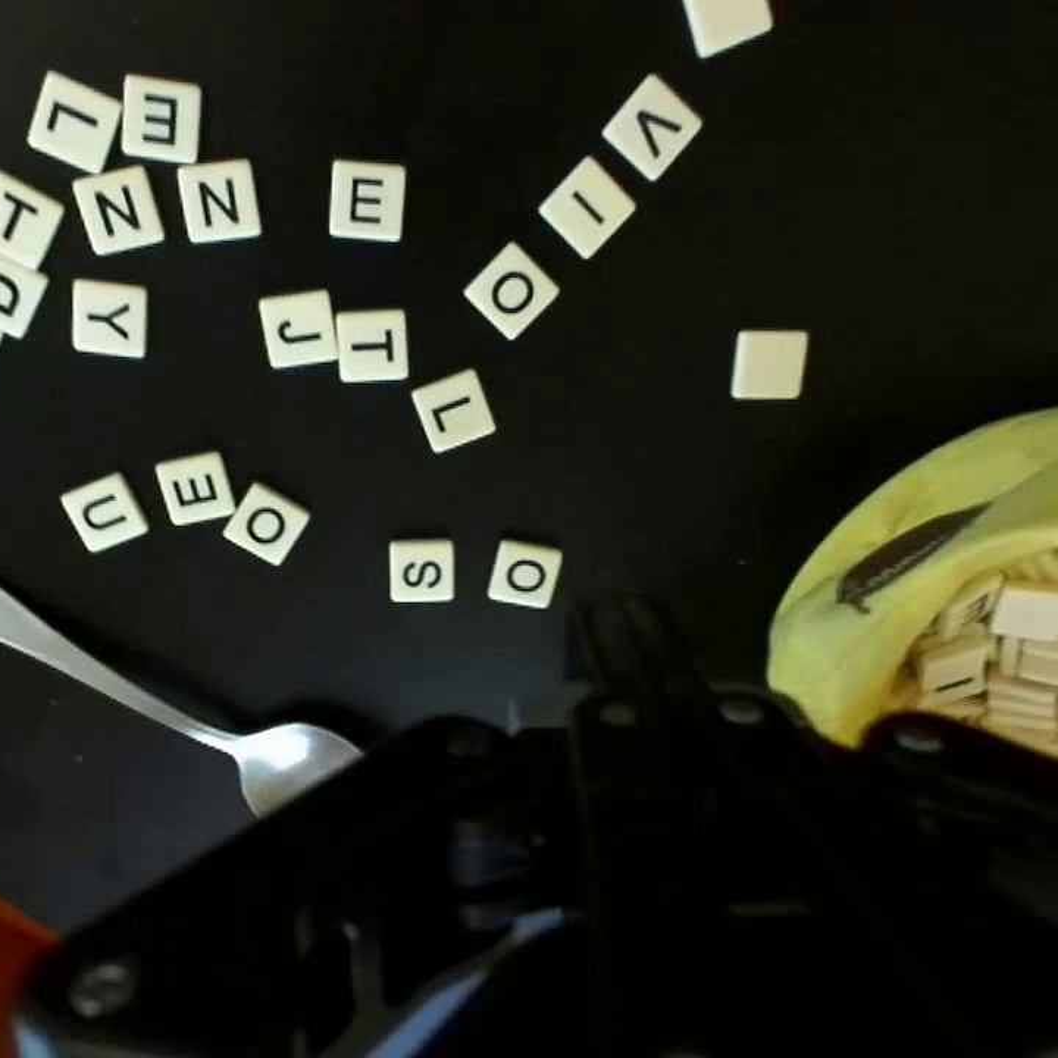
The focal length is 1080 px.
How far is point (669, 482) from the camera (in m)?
0.314
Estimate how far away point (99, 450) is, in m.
0.304
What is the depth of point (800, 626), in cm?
30.5
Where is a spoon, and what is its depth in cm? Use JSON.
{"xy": [288, 754], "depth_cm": 33.4}
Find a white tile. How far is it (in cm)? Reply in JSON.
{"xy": [74, 119], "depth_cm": 26.8}
